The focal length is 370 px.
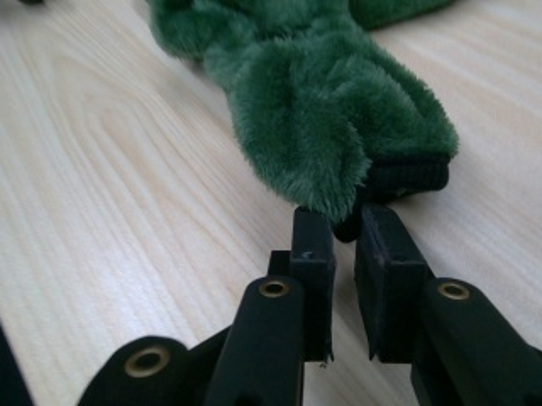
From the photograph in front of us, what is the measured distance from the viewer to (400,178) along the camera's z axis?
0.297ft

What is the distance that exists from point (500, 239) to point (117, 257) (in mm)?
132

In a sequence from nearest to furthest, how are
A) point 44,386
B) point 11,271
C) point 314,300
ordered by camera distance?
point 314,300, point 44,386, point 11,271

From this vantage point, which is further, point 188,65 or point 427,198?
point 188,65

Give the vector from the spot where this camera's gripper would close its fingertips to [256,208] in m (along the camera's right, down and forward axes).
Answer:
(-0.024, -0.004, 0.024)

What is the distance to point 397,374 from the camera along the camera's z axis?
102 millimetres

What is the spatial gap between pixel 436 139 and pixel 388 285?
1.71 inches

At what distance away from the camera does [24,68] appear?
7.74 inches

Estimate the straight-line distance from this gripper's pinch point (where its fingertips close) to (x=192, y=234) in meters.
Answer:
0.053

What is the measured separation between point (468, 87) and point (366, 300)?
10.7 centimetres

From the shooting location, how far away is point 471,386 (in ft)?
0.157

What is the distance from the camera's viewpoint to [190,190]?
0.144 meters

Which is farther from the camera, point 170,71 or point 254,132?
point 170,71

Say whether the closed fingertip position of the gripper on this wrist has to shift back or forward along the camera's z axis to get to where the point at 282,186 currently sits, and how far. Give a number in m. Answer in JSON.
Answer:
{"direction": "back", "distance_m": 0.019}

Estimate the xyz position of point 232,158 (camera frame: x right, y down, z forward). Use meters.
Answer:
(-0.015, -0.018, 0.146)

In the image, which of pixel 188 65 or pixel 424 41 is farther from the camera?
pixel 188 65

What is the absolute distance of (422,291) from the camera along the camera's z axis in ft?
0.222

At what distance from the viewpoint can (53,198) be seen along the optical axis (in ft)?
0.512

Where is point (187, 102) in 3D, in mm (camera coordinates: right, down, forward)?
(-36, -44, 164)

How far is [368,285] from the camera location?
0.262 feet

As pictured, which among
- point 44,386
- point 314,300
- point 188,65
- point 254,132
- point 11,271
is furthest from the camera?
point 188,65

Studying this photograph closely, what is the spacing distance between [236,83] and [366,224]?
0.177 ft

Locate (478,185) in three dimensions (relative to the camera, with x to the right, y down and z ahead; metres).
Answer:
(0.072, -0.006, 0.122)

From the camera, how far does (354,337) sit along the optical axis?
10.9 cm

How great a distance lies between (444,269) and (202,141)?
103mm

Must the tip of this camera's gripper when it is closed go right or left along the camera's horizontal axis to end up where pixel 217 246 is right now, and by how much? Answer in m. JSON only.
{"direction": "left", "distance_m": 0.038}

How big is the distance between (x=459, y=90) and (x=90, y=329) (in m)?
0.161
